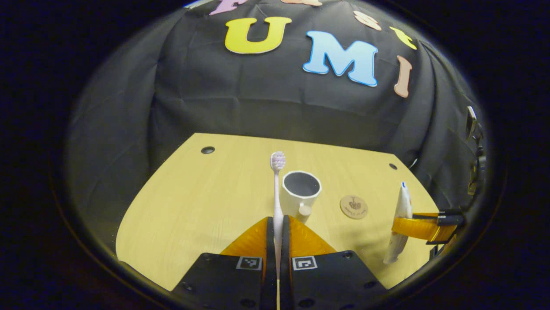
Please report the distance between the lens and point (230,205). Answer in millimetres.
333
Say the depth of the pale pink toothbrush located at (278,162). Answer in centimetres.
18.5
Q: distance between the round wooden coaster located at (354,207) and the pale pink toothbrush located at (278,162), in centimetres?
32.3
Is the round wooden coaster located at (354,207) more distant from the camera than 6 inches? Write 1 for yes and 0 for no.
1
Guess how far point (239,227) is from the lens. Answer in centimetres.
27.3
